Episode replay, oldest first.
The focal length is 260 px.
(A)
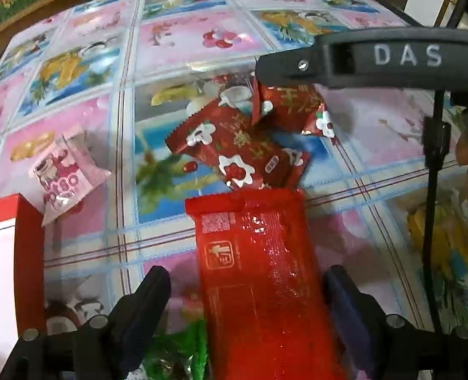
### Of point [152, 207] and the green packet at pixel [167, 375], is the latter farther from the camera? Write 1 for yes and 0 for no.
0

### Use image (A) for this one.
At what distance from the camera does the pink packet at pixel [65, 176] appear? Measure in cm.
12.9cm

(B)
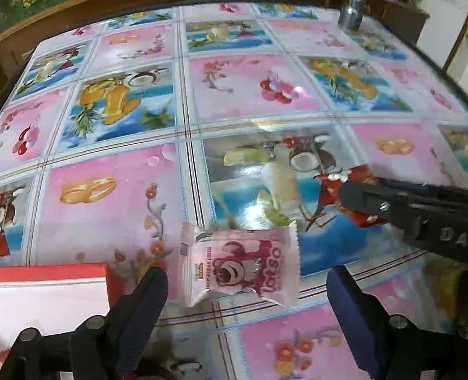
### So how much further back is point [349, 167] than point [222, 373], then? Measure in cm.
8.6cm

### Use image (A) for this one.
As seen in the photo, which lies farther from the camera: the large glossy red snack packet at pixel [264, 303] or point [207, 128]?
point [207, 128]

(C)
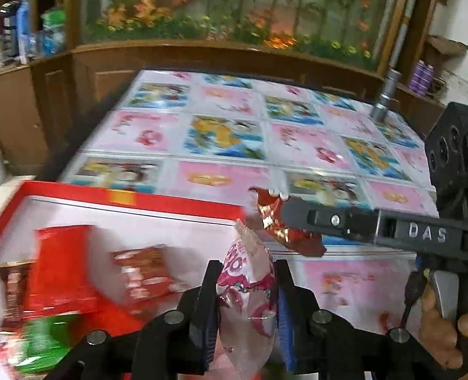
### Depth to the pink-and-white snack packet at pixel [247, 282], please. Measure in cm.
9.6cm

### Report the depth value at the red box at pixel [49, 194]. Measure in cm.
24.3cm

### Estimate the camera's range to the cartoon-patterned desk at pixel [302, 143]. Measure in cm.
43.4cm

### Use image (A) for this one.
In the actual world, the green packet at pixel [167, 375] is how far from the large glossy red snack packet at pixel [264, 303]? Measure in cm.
5.7cm

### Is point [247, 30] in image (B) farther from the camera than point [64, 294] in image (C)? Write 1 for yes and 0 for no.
1

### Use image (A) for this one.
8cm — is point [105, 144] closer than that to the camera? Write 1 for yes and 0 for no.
0

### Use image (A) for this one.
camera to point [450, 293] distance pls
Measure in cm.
10.8cm

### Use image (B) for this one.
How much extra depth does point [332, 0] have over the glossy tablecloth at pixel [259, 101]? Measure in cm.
78.7cm

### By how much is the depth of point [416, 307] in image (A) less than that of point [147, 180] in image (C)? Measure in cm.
20.8cm

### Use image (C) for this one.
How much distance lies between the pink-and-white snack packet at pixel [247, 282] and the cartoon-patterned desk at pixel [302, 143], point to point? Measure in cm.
37.4cm

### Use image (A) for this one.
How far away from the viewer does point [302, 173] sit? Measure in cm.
15.3cm

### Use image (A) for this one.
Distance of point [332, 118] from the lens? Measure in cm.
17.8cm

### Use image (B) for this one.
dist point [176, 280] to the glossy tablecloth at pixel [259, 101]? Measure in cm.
18.4cm

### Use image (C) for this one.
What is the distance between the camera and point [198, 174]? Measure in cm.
33.5cm

